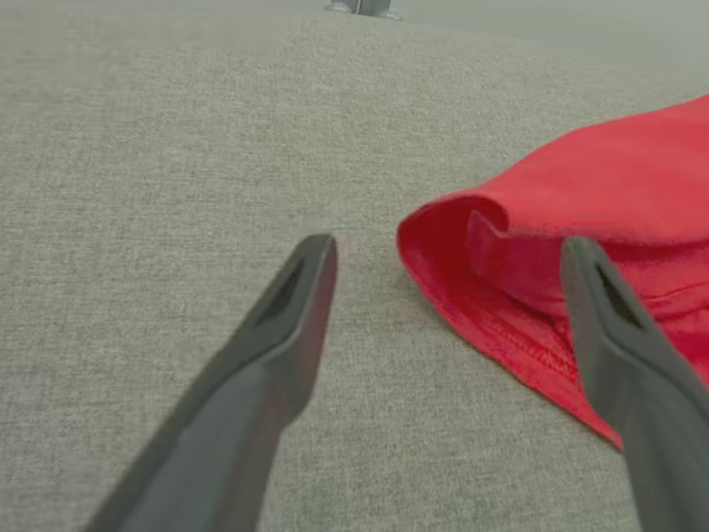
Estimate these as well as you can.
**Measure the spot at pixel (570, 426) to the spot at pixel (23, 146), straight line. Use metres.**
0.235 metres

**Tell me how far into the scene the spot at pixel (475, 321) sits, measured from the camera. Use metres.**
0.208 metres

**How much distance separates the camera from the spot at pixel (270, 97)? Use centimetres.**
28.4 centimetres

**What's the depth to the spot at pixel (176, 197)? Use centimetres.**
22.9 centimetres

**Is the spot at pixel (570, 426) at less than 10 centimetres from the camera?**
no

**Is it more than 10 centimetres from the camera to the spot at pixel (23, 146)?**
yes

